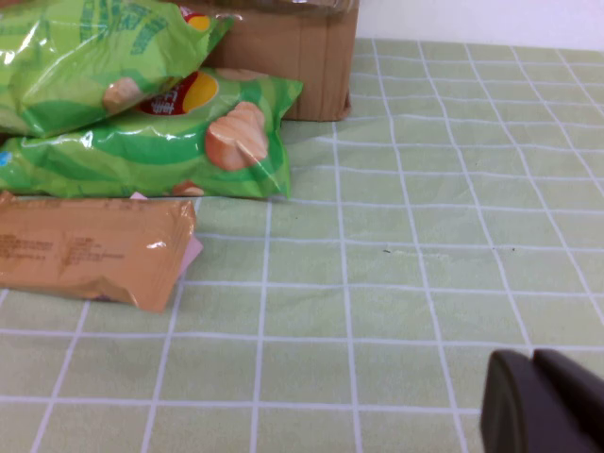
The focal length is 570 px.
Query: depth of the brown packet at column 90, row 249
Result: 28.9 cm
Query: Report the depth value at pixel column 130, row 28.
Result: 32.5 cm
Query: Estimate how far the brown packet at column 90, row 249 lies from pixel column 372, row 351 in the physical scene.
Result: 15.4 cm
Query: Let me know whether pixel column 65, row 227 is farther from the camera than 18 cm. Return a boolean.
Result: true
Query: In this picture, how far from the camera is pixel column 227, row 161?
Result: 35.7 cm
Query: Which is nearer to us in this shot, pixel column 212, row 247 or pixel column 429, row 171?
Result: pixel column 212, row 247
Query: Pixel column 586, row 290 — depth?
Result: 34.4 cm
